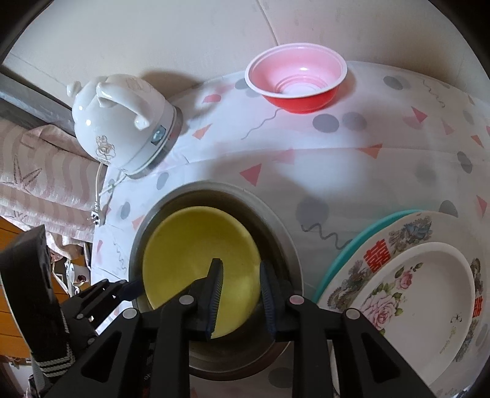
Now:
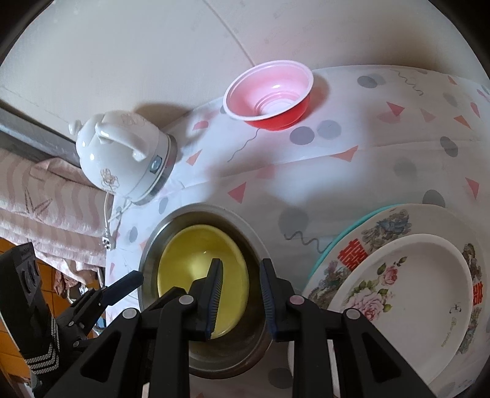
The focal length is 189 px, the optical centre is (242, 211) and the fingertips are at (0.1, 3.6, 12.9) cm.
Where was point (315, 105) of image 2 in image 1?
[341, 95]
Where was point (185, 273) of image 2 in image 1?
[183, 260]
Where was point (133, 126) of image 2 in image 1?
[138, 91]
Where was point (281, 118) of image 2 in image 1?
[305, 102]
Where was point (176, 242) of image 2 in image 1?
[175, 225]
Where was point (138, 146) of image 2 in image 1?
[143, 111]
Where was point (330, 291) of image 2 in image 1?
[351, 292]
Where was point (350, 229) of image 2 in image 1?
[374, 228]
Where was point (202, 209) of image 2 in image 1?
[213, 188]
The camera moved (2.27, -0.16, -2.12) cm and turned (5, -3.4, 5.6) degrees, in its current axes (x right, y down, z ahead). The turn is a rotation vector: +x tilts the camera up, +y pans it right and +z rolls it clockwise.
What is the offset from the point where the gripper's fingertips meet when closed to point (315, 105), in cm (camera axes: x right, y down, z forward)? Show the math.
Same point in image 1: (341, 95)
Lens distortion: too large to triangulate
Depth by eye ≈ 19.5 cm
Right of the camera ≈ 9.1 cm
Down from the camera ≈ -13.3 cm
From the fingertips = (right, down, depth) − fingertips = (9.1, -13.3, 19.5) − (0.1, 3.6, 12.9) = (9.0, -16.9, 6.6) cm
Between the fingers? no
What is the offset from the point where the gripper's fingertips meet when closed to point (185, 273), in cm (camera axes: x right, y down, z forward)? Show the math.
Same point in image 1: (183, 260)
Lens distortion: too large to triangulate
Depth by eye ≈ 19.3 cm
Right of the camera ≈ -6.3 cm
Down from the camera ≈ 6.8 cm
From the fingertips = (right, down, depth) − fingertips = (-6.3, 6.8, 19.3) − (0.1, 3.6, 12.9) = (-6.4, 3.2, 6.4) cm
Between the fingers? no
